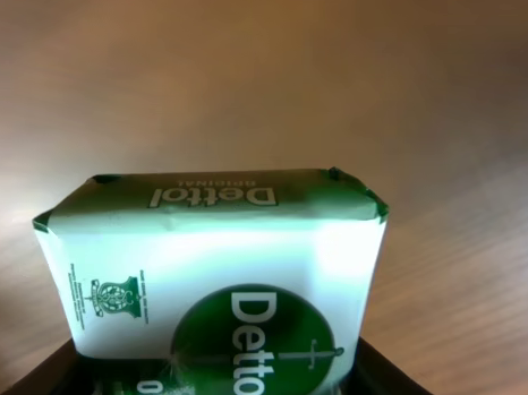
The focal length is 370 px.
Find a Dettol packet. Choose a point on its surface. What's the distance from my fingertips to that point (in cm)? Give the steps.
Where the fingertips would meet: at (225, 329), depth ≈ 9.5 cm
Dettol packet: at (211, 264), depth ≈ 5.8 cm
Ahead = object depth - fingertip depth = 5.8 - 9.5 = -3.7 cm
Right of the fingertips ≈ -0.2 cm
Down from the fingertips ≈ -2.4 cm
Distance = √(ahead² + right² + down²) = √((-3.7)² + (-0.2)² + (-2.4)²) = 4.4 cm
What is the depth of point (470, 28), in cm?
18.4
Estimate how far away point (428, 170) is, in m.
0.20
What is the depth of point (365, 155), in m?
0.20
